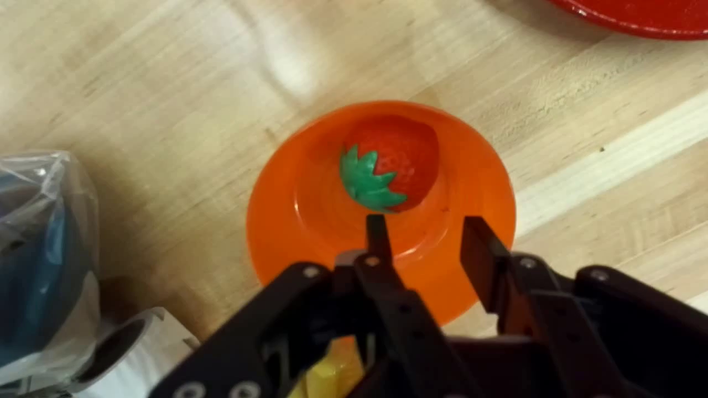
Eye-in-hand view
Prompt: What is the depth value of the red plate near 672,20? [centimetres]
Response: Somewhere near 16.8 centimetres.

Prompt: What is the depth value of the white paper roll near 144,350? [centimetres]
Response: Somewhere near 20.9 centimetres.

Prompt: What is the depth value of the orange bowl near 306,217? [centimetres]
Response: Somewhere near 21.8 centimetres.

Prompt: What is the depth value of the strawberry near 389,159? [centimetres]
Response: Somewhere near 18.5 centimetres.

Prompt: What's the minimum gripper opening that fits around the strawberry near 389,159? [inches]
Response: Roughly 1.8 inches.

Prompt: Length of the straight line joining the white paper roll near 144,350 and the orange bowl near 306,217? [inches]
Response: Roughly 4.2 inches in a straight line.

